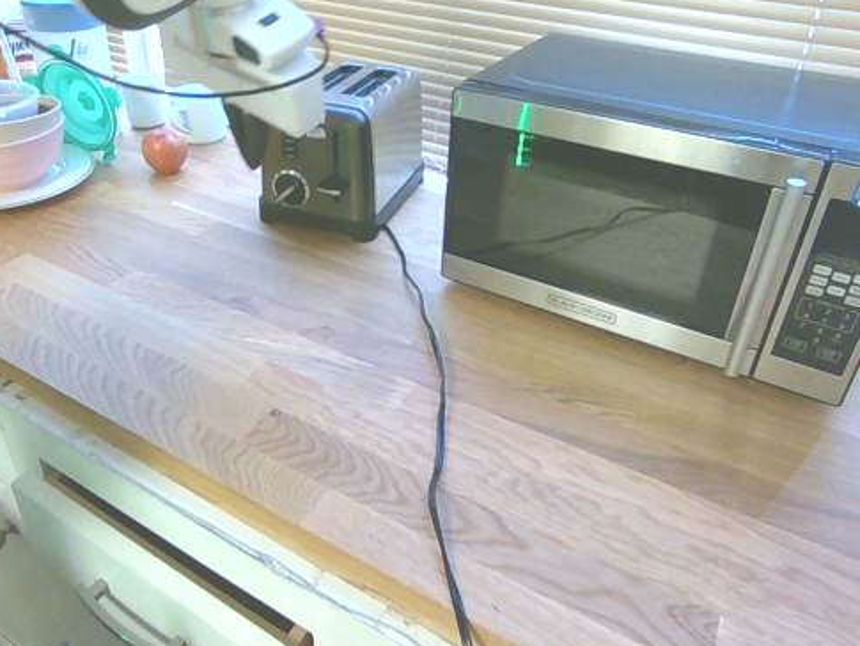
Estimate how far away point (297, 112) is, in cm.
64.4
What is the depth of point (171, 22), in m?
0.691
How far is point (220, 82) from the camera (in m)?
0.701
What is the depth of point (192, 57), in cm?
70.7
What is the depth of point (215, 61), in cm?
68.7
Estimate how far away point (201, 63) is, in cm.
70.2
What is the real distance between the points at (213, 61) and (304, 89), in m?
0.113
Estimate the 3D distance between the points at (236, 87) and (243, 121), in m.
0.051
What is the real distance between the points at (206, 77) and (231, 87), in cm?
3.7
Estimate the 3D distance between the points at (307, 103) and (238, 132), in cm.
13.6
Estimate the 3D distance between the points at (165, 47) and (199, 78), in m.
0.049
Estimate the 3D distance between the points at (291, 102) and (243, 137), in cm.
13.5
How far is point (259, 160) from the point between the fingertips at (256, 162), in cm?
1.3
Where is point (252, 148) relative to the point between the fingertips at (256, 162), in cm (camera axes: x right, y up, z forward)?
0.2, 1.1, -3.5
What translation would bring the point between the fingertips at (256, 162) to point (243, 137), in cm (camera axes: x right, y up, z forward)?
-0.7, 2.2, -3.7
